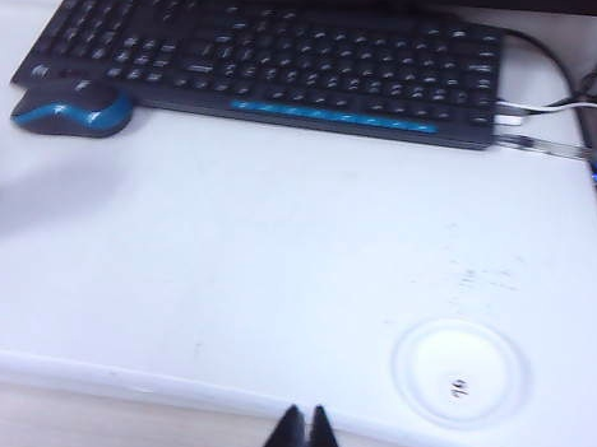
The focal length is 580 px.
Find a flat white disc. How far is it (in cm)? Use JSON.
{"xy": [459, 371], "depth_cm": 32.6}
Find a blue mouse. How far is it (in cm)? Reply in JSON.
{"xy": [72, 111], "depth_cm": 47.2}
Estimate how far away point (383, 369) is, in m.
0.33
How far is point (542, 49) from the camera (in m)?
0.61
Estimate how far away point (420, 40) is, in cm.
54.1
